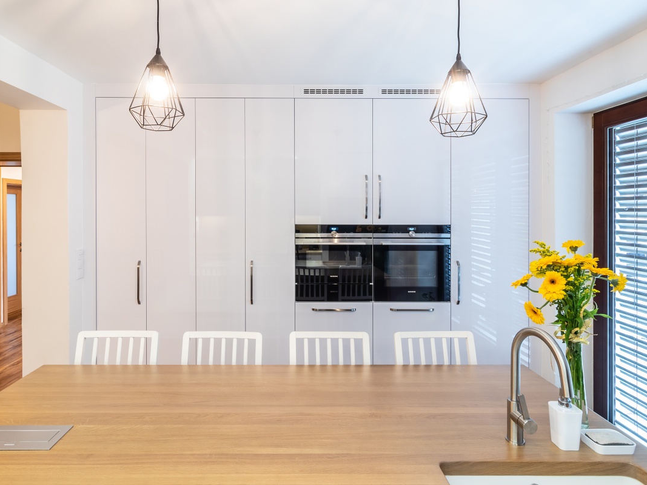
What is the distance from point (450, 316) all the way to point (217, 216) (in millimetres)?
1818

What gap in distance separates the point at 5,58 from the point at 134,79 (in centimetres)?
78

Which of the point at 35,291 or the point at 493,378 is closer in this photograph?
the point at 493,378

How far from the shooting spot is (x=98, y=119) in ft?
9.70

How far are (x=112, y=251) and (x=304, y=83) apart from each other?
181 cm

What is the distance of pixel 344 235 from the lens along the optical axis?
9.86ft

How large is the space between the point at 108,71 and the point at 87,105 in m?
0.38

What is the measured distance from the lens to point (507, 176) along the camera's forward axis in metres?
3.02

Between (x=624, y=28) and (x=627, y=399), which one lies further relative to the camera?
(x=627, y=399)

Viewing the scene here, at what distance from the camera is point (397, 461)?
112cm

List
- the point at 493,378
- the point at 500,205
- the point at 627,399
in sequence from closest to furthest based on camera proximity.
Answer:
the point at 493,378 → the point at 627,399 → the point at 500,205

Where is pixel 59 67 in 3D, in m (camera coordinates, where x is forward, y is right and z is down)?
(2.65, -1.69, -1.12)

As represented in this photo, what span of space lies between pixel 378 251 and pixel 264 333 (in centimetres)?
101

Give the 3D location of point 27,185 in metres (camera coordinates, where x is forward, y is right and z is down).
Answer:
(2.78, -1.98, -0.38)

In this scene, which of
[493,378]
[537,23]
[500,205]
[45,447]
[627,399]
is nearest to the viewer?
[45,447]

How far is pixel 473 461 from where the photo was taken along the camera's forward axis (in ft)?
3.72

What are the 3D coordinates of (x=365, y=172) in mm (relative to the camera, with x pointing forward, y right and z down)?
(2994, 302, -500)

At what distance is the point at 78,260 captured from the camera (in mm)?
2882

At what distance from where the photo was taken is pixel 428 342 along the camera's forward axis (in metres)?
3.05

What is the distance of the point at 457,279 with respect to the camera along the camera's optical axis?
3011 mm

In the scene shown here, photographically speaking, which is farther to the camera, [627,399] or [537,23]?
[627,399]

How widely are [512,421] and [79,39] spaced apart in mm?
2647

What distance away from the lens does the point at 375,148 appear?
2.99 m
